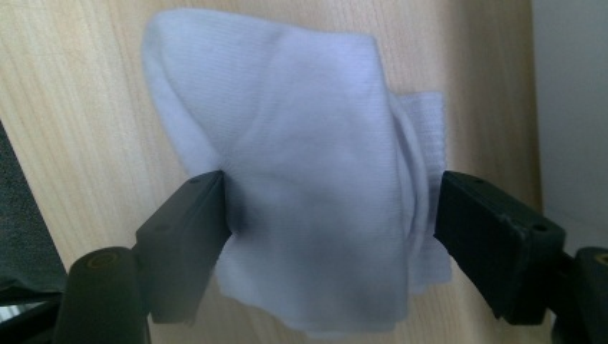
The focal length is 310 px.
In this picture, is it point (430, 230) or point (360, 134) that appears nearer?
point (360, 134)

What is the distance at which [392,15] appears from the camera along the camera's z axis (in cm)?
11.8

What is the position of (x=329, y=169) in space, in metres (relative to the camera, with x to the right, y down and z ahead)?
(0.007, -0.001, 0.090)

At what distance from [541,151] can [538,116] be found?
0.55 inches

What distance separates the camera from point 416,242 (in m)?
0.110

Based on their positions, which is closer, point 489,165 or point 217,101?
point 217,101

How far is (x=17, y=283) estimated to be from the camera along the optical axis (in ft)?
0.749

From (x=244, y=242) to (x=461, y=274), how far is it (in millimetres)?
98

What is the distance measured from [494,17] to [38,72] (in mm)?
179

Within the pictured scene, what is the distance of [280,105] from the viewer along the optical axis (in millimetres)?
90

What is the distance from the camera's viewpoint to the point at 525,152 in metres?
0.128

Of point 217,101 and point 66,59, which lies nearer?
point 217,101

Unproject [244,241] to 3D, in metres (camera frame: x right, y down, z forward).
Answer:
(-0.020, 0.024, 0.108)

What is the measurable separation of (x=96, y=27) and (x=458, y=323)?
0.199 metres

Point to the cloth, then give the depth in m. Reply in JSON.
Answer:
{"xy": [309, 165], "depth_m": 0.092}

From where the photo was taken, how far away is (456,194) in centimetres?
8.7

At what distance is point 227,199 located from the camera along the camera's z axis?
0.341 ft

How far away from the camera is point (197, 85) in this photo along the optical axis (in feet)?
0.304
